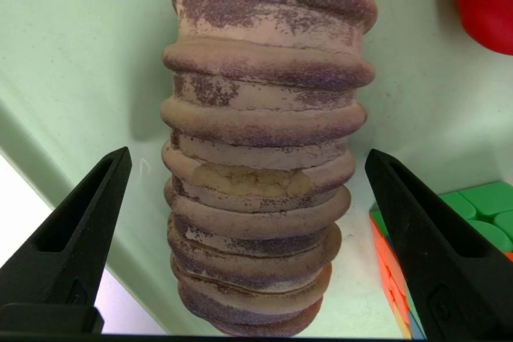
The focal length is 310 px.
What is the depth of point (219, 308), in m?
0.123
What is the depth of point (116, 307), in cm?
19.1
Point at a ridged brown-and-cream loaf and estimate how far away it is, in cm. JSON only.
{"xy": [261, 118], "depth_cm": 7.8}
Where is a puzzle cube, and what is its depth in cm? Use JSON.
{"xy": [483, 209], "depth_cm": 11.8}
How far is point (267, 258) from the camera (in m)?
0.105
